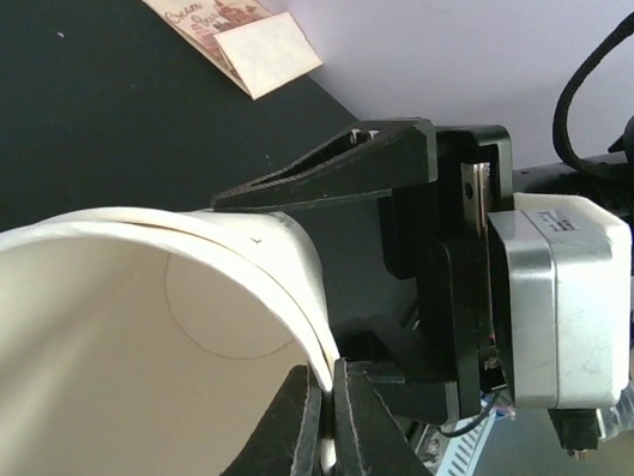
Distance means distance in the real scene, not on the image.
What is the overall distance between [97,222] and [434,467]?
0.515 meters

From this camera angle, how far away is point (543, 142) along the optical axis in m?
0.711

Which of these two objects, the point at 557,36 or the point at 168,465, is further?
the point at 557,36

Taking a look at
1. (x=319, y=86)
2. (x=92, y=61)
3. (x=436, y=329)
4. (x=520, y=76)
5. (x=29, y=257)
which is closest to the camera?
(x=29, y=257)

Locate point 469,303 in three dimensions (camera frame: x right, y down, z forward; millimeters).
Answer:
(53, 23, 163)

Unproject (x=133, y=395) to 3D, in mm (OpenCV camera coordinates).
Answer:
(-53, 46, 138)

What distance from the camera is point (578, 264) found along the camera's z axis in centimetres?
10.1

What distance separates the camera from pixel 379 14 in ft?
2.445

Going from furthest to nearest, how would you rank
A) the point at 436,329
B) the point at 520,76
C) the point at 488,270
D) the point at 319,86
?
the point at 319,86 → the point at 520,76 → the point at 436,329 → the point at 488,270

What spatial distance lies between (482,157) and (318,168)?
56 mm

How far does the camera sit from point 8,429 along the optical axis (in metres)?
0.110

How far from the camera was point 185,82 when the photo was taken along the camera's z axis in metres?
0.656

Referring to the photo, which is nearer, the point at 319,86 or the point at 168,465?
the point at 168,465

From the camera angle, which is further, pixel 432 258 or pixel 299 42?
pixel 299 42

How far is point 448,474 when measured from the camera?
1.663ft

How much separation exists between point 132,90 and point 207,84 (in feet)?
0.368

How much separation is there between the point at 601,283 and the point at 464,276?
2.42 inches

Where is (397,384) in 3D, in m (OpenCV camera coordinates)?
(0.029, 0.053, 0.171)

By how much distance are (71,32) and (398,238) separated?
1.982 feet

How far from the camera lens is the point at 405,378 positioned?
17.1 centimetres

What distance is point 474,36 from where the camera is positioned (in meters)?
0.687

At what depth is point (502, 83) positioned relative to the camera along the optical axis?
27.54 inches

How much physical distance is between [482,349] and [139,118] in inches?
21.09
